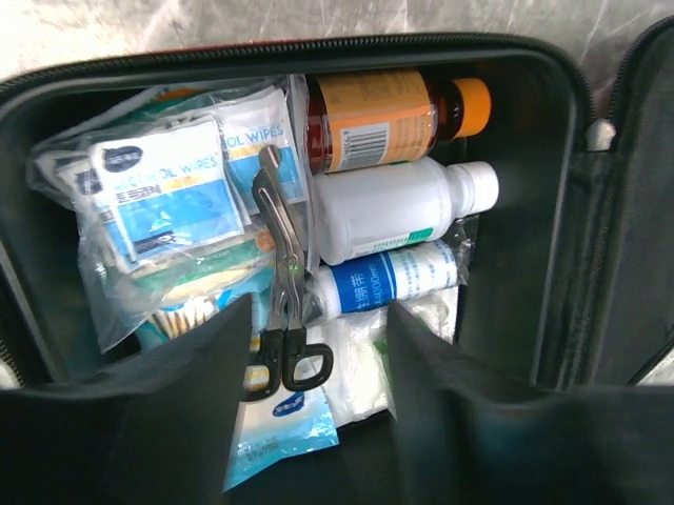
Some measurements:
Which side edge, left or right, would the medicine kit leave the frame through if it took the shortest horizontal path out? Left
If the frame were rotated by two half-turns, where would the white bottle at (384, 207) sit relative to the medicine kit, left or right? Right
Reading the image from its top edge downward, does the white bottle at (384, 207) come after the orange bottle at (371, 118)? Yes
